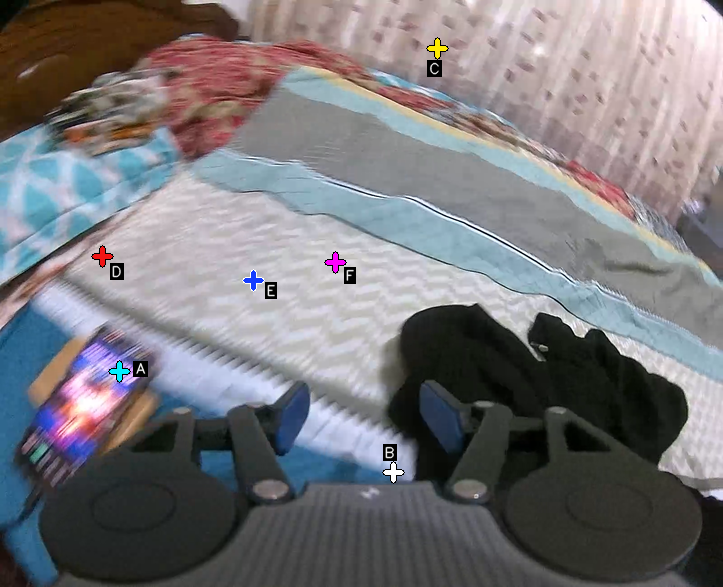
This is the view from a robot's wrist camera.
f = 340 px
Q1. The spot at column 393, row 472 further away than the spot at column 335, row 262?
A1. no

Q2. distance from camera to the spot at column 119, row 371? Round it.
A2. 18 cm

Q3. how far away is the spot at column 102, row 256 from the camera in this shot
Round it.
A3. 26 cm

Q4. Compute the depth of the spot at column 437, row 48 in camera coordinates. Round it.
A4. 73 cm

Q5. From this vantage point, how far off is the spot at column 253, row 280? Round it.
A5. 29 cm

